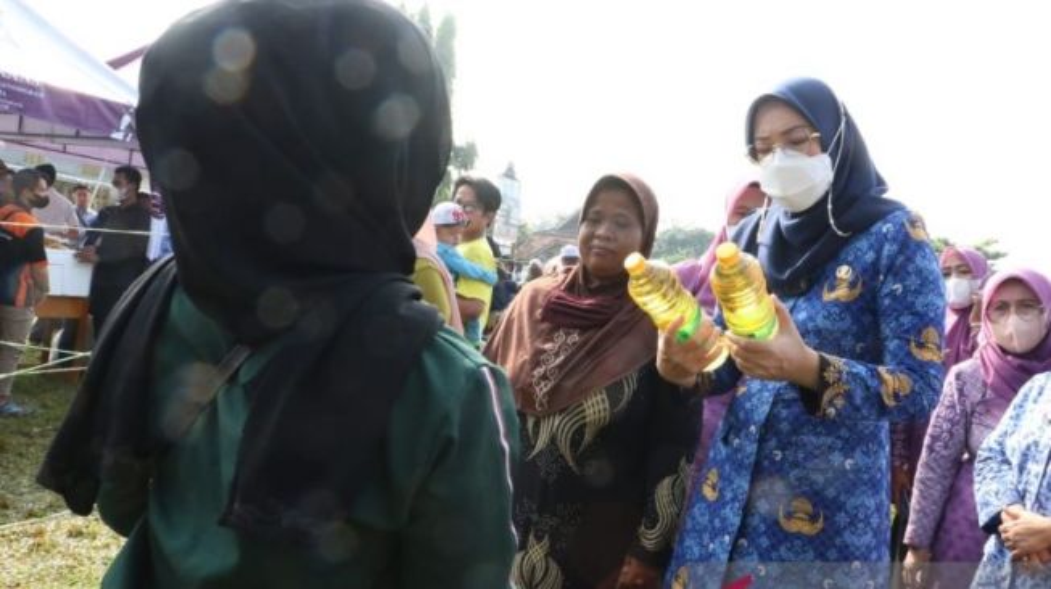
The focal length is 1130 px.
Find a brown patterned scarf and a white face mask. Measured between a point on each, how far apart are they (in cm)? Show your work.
Brown patterned scarf: at (575, 329), depth ~ 238.3 cm
White face mask: at (795, 177), depth ~ 206.2 cm
Gap across the image ~ 48.3 cm
Depth gap = 238.3 - 206.2 = 32.1 cm
Straight-line distance = sqrt(gap across the image**2 + depth gap**2) = sqrt(48.3**2 + 32.1**2) = 58.0 cm
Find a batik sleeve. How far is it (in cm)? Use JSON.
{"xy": [667, 467], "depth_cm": 223.9}
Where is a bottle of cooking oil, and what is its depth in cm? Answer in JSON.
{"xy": [667, 300], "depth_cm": 192.3}
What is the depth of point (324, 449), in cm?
123.6
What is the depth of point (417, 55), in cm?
129.6
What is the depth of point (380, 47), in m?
1.276
